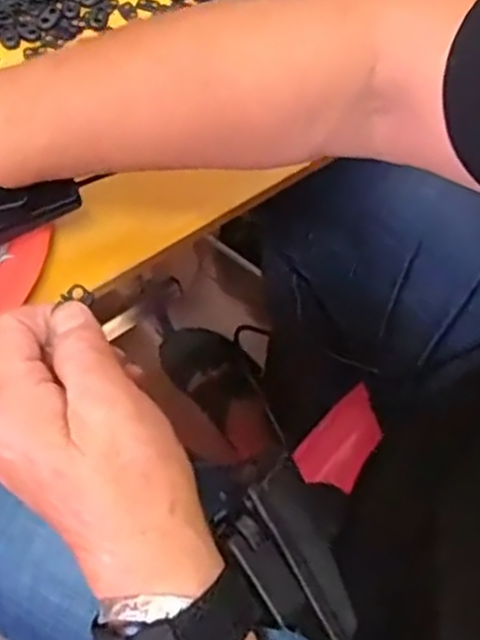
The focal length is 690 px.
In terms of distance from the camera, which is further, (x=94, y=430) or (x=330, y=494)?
(x=330, y=494)

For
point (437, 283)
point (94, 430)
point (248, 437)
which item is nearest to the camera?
point (94, 430)

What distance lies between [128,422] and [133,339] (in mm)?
637

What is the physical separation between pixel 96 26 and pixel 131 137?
23.5 centimetres

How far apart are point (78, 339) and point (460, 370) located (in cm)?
28.8

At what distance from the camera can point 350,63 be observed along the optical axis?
10.54 inches

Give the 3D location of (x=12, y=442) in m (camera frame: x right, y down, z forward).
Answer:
(-0.084, 0.044, 0.254)

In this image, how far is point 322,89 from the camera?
27.8 cm

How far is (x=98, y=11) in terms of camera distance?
0.48 meters

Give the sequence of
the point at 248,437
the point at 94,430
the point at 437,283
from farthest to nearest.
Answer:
the point at 248,437, the point at 437,283, the point at 94,430

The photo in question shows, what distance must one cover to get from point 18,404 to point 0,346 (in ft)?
0.08

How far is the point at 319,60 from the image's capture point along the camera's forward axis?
269 millimetres

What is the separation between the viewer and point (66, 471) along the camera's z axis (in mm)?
248

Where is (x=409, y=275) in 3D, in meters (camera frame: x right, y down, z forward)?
(0.116, -0.034, 0.499)

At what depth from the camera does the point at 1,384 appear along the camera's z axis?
0.26 metres

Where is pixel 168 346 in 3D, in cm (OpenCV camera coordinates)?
(-9.4, 3.1, 89.6)

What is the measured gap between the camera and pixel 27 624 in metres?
0.37

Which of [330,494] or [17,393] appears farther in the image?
[330,494]

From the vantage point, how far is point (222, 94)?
28.4 centimetres

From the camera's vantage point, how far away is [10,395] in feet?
0.84

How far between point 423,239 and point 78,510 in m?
0.32

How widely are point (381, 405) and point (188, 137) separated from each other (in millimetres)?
298
